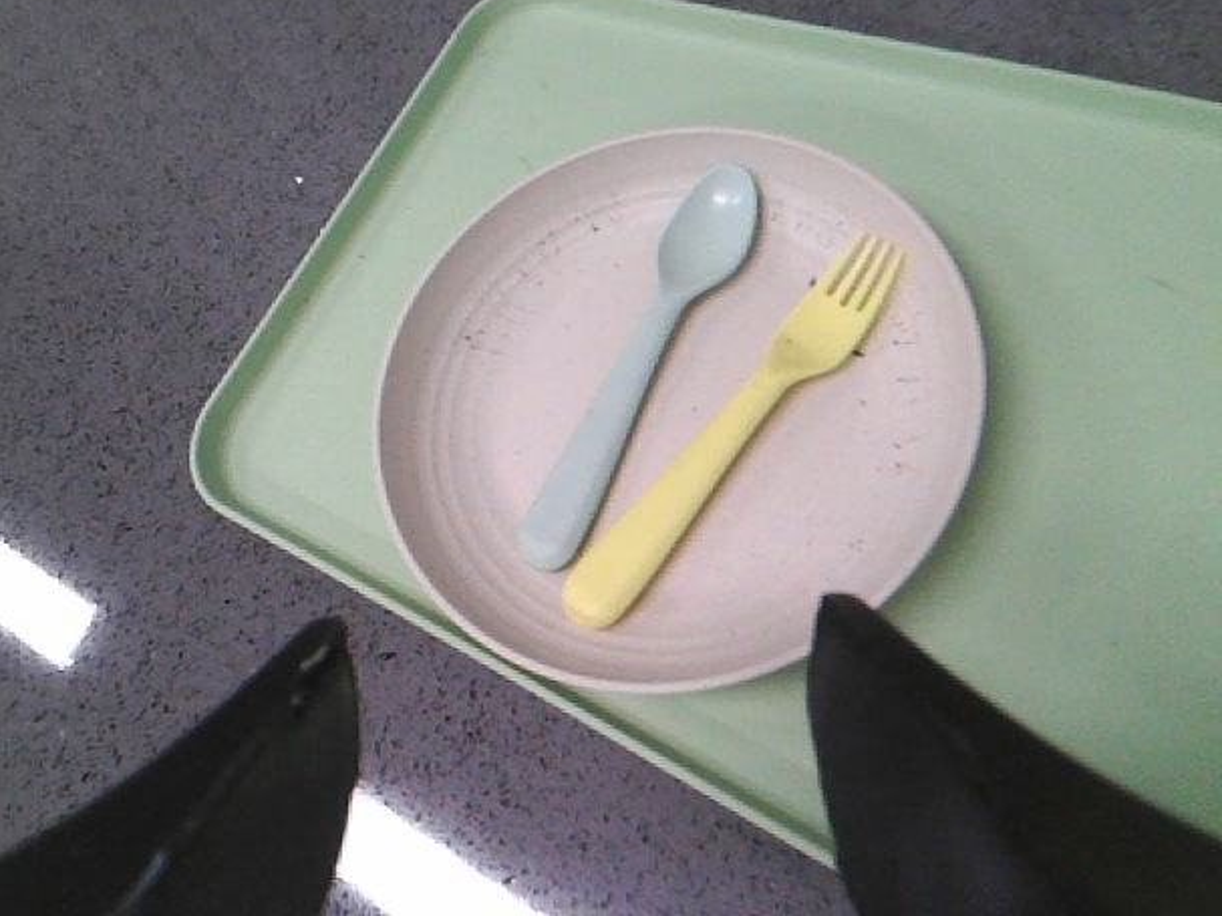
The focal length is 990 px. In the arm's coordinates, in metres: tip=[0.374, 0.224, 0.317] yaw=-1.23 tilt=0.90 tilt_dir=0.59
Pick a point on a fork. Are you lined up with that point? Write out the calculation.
Fork: at (830, 321)
Going straight down, the gripper lands at: (801, 835)
Gap right in the picture ≈ 0.029 m
Gap up in the picture ≈ 0.157 m
Picture right, in the arm's axes = (cos(yaw), sin(yaw)) = (cos(-1.23), sin(-1.23)) = (0.334, -0.942)
Picture up, in the arm's axes = (-sin(yaw), cos(yaw)) = (0.942, 0.334)
Move = gap right × picture right + gap up × picture up = 0.029 × (0.334, -0.942) + 0.157 × (0.942, 0.334) = (0.158, 0.025) m
New position = tip + move = (0.374, 0.224) + (0.158, 0.025) = (0.532, 0.249) m
Length of the move = √(0.158² + 0.025²) = 0.160 m
Lined up (within 0.02 m)? 0.160 ≥ 0.02, so no
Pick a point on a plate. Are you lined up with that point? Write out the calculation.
Plate: at (844, 492)
Going straight down, the gripper lands at: (801, 835)
Gap right in the picture ≈ 0.025 m
Gap up in the picture ≈ 0.099 m
Picture right, in the arm's axes = (cos(yaw), sin(yaw)) = (cos(-1.23), sin(-1.23)) = (0.334, -0.942)
Picture up, in the arm's axes = (-sin(yaw), cos(yaw)) = (0.942, 0.334)
Move = gap right × picture right + gap up × picture up = 0.025 × (0.334, -0.942) + 0.099 × (0.942, 0.334) = (0.102, 0.010) m
New position = tip + move = (0.374, 0.224) + (0.102, 0.010) = (0.476, 0.234) m
Length of the move = √(0.102² + 0.010²) = 0.102 m
Lined up (within 0.02 m)? 0.102 ≥ 0.02, so no
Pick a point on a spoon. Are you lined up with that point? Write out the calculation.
Spoon: at (705, 246)
Going straight down, the gripper lands at: (801, 835)
Gap right in the picture ≈ -0.008 m
Gap up in the picture ≈ 0.192 m
Picture right, in the arm's axes = (cos(yaw), sin(yaw)) = (cos(-1.23), sin(-1.23)) = (0.334, -0.942)
Picture up, in the arm's axes = (-sin(yaw), cos(yaw)) = (0.942, 0.334)
Move = gap right × picture right + gap up × picture up = -0.008 × (0.334, -0.942) + 0.192 × (0.942, 0.334) = (0.178, 0.072) m
New position = tip + move = (0.374, 0.224) + (0.178, 0.072) = (0.552, 0.296) m
Length of the move = √(0.178² + 0.072²) = 0.192 m
Lined up (within 0.02 m)? 0.192 ≥ 0.02, so no
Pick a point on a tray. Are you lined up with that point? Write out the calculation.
Tray: at (1063, 592)
Going straight down, the gripper lands at: (801, 835)
Gap right in the picture ≈ 0.080 m
Gap up in the picture ≈ 0.061 m
Picture right, in the arm's axes = (cos(yaw), sin(yaw)) = (cos(-1.23), sin(-1.23)) = (0.334, -0.942)
Picture up, in the arm's axes = (-sin(yaw), cos(yaw)) = (0.942, 0.334)
Move = gap right × picture right + gap up × picture up = 0.080 × (0.334, -0.942) + 0.061 × (0.942, 0.334) = (0.084, -0.055) m
New position = tip + move = (0.374, 0.224) + (0.084, -0.055) = (0.458, 0.169) m
Length of the move = √(0.084² + (-0.055)²) = 0.100 m
Lined up (within 0.02 m)? 0.100 ≥ 0.02, so no
